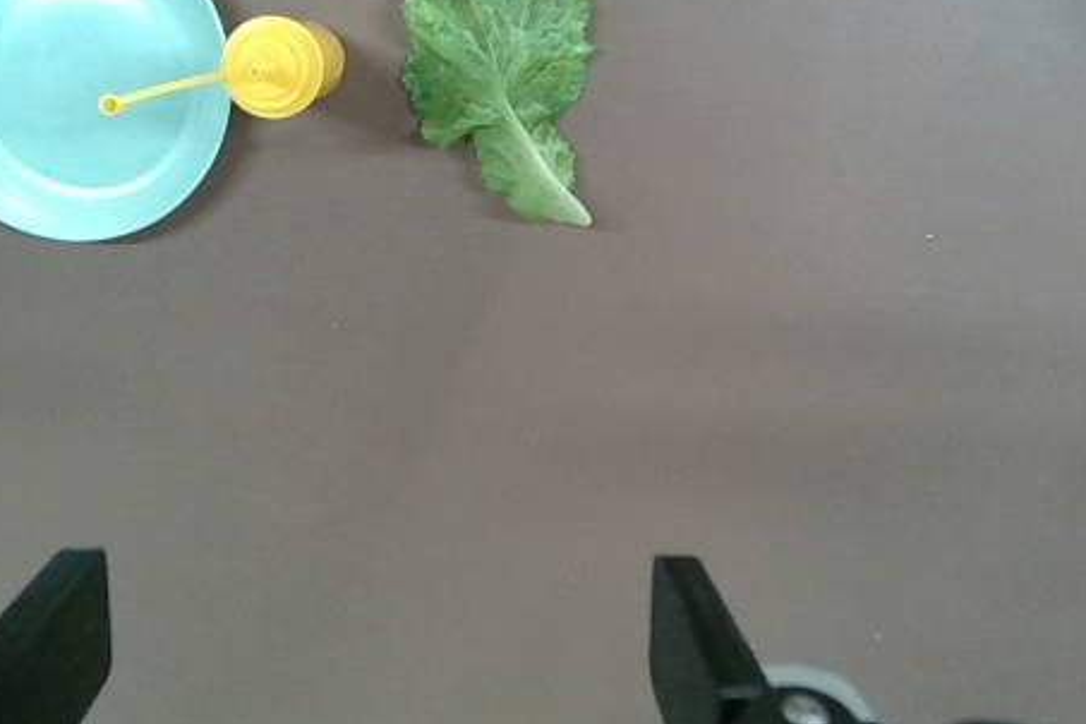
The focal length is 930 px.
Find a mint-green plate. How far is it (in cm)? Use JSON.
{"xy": [56, 5], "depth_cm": 55.9}
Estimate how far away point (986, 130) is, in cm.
56.4
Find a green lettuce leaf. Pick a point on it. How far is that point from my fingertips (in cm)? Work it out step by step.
Where the fingertips would meet: pixel (388, 576), depth ≈ 16.4 cm
Green lettuce leaf: pixel (499, 53), depth ≈ 54.5 cm
Forward = object depth - fingertip depth = 54.5 - 16.4 = 38.1 cm
Right of the fingertips ≈ 4.0 cm
Down from the fingertips ≈ -16.8 cm
Distance = √(forward² + right² + down²) = √(38.1² + 4.0² + (-16.8)²) = 41.8 cm
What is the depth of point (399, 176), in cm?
58.0
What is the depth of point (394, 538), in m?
0.626
